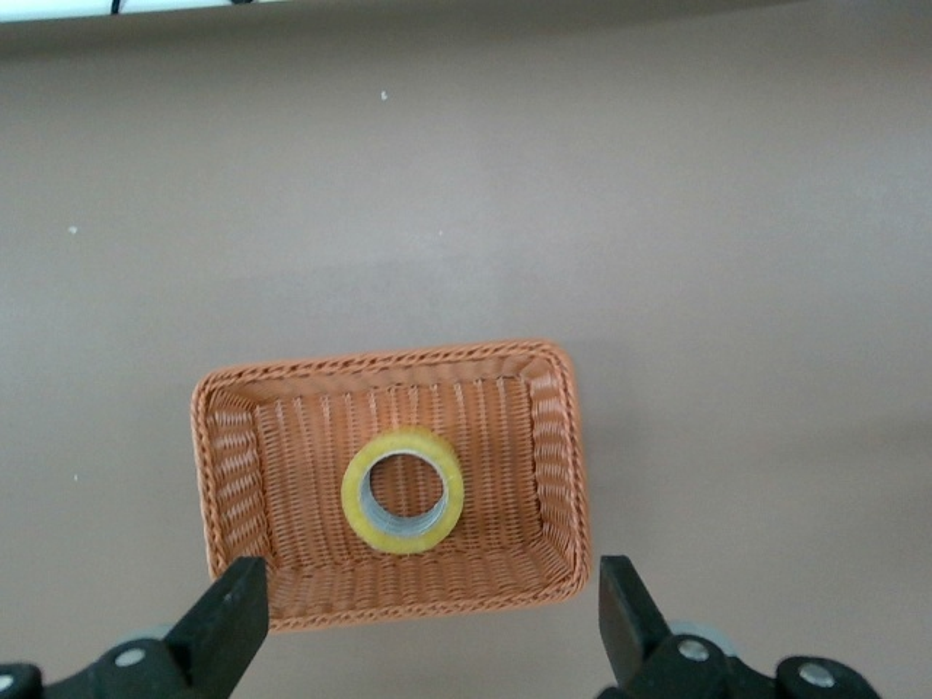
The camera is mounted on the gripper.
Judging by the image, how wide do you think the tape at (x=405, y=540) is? 0.111m
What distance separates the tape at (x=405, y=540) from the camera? 0.523m
